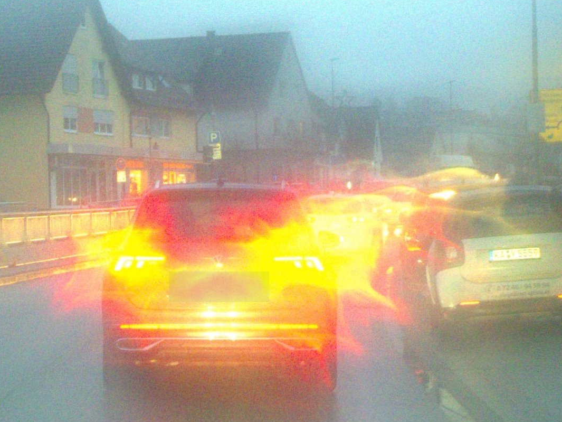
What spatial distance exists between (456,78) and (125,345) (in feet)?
124

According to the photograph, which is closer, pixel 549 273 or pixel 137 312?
pixel 137 312

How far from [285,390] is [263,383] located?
8.0 inches

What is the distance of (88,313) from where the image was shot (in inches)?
509

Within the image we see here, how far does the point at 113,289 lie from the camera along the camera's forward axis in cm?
1294

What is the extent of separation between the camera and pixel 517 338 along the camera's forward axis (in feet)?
60.3

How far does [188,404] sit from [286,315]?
0.94m

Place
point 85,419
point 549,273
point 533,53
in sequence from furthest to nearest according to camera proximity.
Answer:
point 533,53 > point 549,273 > point 85,419

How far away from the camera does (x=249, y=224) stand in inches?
512

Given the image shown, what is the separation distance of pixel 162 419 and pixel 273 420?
789 mm

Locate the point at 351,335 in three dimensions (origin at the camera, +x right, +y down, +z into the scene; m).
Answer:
(0.50, 0.88, 12.96)

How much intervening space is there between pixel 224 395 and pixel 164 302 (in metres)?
0.79

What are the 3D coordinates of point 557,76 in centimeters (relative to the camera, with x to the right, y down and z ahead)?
(757, -364, 4974)

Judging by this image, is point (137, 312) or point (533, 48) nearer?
point (137, 312)

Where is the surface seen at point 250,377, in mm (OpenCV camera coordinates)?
(-218, 1176, 12877)

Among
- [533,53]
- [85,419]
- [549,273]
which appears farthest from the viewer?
[533,53]

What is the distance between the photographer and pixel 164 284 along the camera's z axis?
12942 mm

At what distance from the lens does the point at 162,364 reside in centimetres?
1290

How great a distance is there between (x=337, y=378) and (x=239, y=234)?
1236 millimetres

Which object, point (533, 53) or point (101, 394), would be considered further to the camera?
point (533, 53)

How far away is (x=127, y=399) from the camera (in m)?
12.9

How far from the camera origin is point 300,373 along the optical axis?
42.1 feet

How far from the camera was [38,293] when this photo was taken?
12782 millimetres
